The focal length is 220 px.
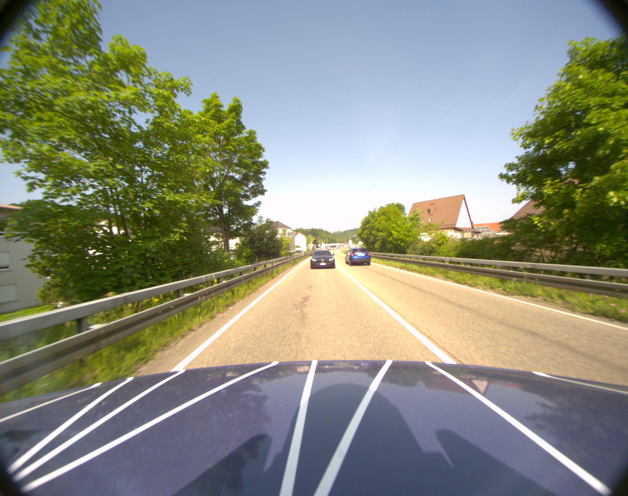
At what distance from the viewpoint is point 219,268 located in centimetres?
1042

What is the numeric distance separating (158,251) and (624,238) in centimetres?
1253

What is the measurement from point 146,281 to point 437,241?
51.7ft

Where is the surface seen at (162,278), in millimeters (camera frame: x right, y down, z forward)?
(-4635, 851, 6705)

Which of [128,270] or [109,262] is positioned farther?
[109,262]

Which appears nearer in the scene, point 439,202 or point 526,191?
point 526,191

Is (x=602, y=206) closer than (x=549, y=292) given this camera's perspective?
Yes

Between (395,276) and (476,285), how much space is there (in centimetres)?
426

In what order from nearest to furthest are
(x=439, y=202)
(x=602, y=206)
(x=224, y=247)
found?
(x=602, y=206) < (x=224, y=247) < (x=439, y=202)

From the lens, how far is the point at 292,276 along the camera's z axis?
13.5 m

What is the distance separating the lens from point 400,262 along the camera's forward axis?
1617 cm

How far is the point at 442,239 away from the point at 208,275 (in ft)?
46.4

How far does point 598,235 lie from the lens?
6329 millimetres

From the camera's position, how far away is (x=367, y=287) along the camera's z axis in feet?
29.6

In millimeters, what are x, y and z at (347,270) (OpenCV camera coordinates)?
(2320, 1430, 15894)

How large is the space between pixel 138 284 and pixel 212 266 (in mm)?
3551

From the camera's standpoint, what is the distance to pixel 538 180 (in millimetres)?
7279

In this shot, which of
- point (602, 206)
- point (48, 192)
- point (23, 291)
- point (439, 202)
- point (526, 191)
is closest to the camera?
point (48, 192)

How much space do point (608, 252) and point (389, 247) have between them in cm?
1774

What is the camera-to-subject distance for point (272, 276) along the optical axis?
479 inches

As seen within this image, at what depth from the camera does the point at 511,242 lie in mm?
9095

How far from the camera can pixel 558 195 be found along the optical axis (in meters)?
7.05

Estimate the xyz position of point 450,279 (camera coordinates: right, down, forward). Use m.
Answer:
(5.87, 1.24, 9.57)
